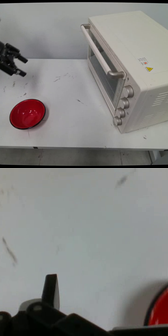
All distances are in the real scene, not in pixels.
[request] Length of the straight line joining the spot at pixel column 88, row 293 and the spot at pixel column 94, row 192? Reply in plain English.
[reply] In the real scene, the spot at pixel column 88, row 293 and the spot at pixel column 94, row 192 are separated by 15.5cm, point to point.
[request] From this vantage point, how far off is the spot at pixel column 136, row 226? Reply in plain English.
[reply] The distance from the camera to the spot at pixel column 136, row 226 is 43.6cm.
[request] what is distance between the spot at pixel column 87, row 216 and the spot at pixel column 157, row 214
Reply in plain English.
[reply] The estimated distance from the spot at pixel column 157, row 214 to the spot at pixel column 87, row 216 is 10.3cm.
[request] distance camera the spot at pixel column 88, row 293
Reply in plain English.
[reply] From the lens, the spot at pixel column 88, row 293 is about 40.1cm away.
[request] Are the camera and the spot at pixel column 124, row 304 more than 90cm apart? (yes/no)
[reply] no
[request] need distance the spot at pixel column 124, row 304 to the spot at pixel column 121, row 217
Reply in plain English.
[reply] The spot at pixel column 121, row 217 lies at a distance from the spot at pixel column 124, row 304 of about 12.6cm.
